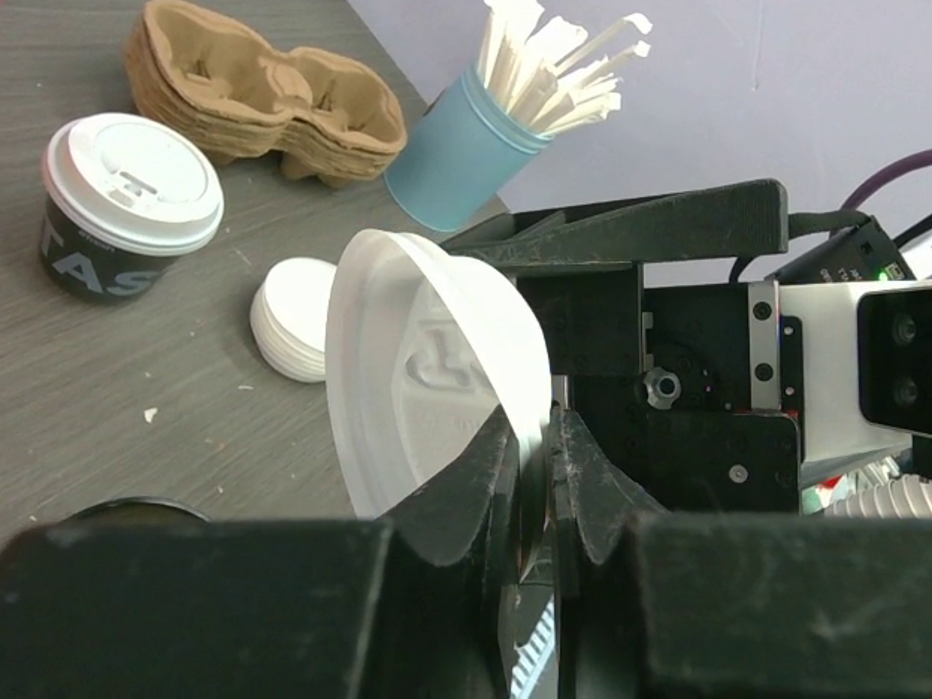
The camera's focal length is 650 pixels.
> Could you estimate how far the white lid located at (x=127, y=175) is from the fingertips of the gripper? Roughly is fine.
32 centimeters.
